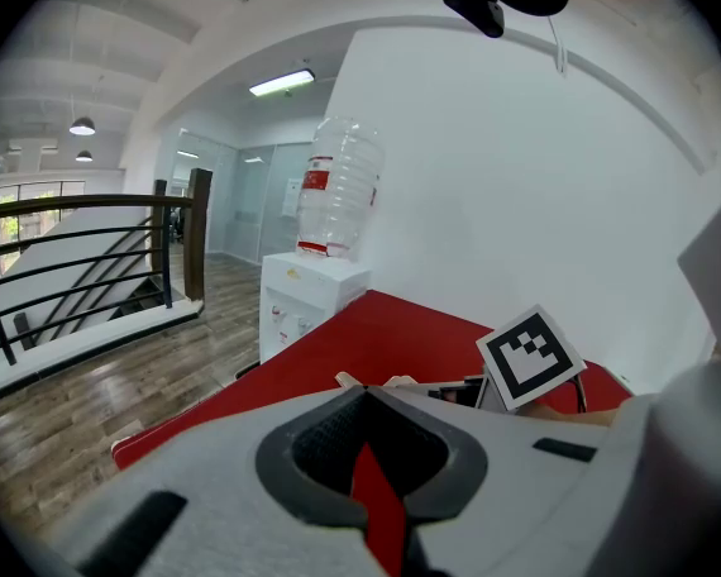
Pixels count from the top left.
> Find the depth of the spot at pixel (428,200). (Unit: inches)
25.5
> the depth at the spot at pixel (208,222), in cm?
338.6
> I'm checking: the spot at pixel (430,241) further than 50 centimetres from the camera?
yes
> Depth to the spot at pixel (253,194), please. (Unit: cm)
330.6
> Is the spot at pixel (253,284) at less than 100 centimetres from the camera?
no
